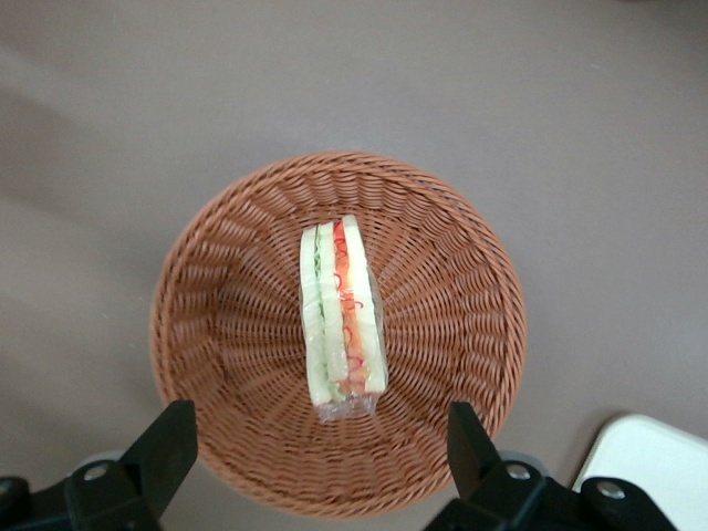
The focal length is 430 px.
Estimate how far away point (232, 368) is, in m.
0.378
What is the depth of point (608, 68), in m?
0.373
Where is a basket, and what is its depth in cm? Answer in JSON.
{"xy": [221, 332], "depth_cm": 37.4}
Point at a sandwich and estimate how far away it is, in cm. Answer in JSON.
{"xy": [341, 321], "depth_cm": 28.3}
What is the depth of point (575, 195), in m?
0.383
